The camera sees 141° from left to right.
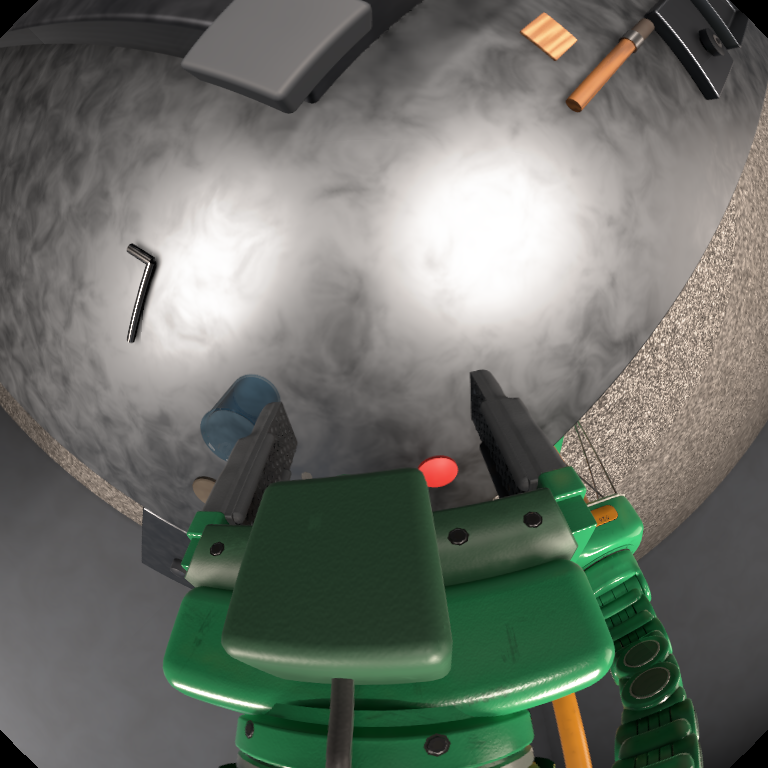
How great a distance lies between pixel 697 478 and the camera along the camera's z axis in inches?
72.71

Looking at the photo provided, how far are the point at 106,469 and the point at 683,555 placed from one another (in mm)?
4772

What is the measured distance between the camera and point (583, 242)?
0.268 meters

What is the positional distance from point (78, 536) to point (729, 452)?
19.725 feet

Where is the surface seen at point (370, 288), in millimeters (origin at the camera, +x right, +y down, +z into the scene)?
(-13, -93, 295)

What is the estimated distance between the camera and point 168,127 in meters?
0.192

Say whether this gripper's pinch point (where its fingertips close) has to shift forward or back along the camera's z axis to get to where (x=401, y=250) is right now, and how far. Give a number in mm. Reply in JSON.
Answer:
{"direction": "forward", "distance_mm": 120}

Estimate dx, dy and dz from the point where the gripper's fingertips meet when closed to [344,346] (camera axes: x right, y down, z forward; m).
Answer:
(-0.038, -0.053, 0.166)

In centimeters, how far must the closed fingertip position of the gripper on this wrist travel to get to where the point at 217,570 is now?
11.0

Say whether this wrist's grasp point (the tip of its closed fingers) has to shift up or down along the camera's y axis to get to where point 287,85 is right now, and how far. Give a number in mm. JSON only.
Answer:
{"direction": "up", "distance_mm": 158}

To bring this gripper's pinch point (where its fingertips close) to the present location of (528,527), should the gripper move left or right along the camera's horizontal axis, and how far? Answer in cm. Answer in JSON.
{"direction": "right", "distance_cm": 3.5}

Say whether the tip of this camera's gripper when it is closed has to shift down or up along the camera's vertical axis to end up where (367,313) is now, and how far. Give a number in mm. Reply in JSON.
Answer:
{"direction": "up", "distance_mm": 84}

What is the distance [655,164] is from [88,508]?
329.8cm

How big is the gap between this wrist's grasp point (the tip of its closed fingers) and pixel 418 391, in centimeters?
19.8

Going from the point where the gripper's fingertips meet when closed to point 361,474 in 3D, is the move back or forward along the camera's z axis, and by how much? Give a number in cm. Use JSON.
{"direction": "back", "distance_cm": 10.3}

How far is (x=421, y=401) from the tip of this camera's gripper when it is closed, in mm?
206

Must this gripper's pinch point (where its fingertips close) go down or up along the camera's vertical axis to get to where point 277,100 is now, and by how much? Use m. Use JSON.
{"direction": "up", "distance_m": 0.154}

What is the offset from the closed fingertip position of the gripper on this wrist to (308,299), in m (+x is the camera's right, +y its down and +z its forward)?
(-0.073, -0.098, 0.140)

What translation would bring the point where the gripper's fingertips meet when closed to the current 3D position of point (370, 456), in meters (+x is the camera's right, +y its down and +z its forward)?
(-0.015, 0.081, 0.238)

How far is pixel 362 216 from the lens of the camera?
0.261 m
